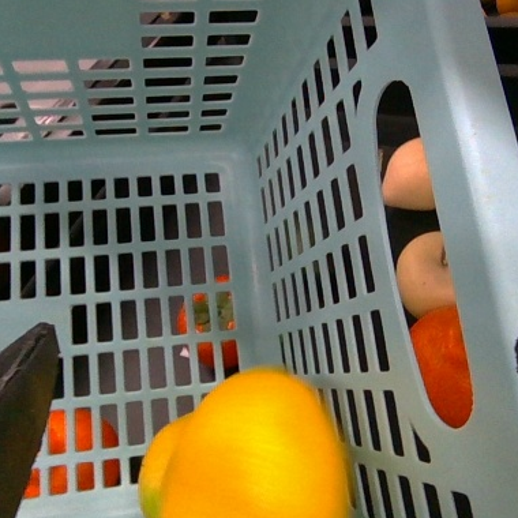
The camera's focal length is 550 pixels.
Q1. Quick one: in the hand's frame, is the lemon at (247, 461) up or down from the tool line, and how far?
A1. Shift 10.2 centimeters down.

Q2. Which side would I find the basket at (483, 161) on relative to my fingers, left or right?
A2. right

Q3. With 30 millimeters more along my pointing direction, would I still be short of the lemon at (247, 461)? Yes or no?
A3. Yes.

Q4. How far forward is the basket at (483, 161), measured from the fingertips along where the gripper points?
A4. The basket at (483, 161): 5.3 centimeters.

